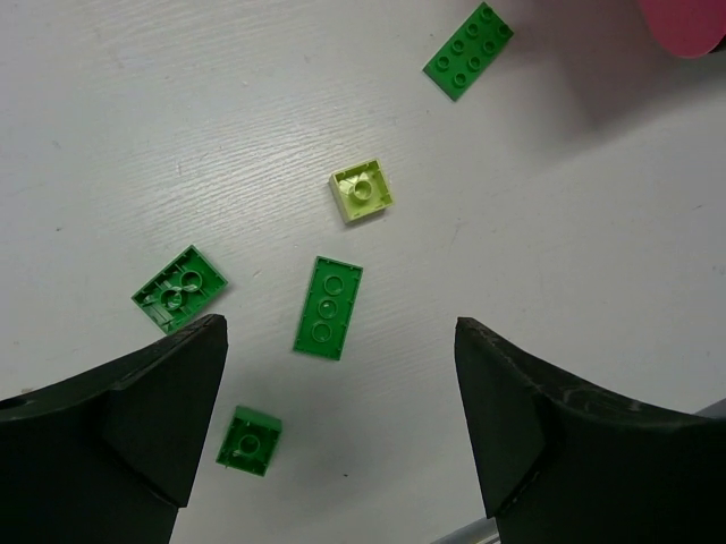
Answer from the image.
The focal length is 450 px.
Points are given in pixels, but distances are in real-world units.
The distance of pixel <425, 132> from pixel <277, 81> is about 10.7 cm.
Taking depth into account, pixel <427, 297> and pixel <450, 304> are 1.9 cm apart.
Pixel <450, 304> lies at roughly 31.8 cm from the camera.
The z-distance from the camera to pixel <427, 297> is 31.5 cm.
Judging by eye, pixel <425, 132> is 31.2 cm from the camera.
Measured from the camera, pixel <683, 355> is 35.3 cm away.
distance from pixel <702, 218> to pixel <683, 355> is roughly 11.1 cm
From where the picture was taken, pixel <277, 81> is about 29.4 cm away.
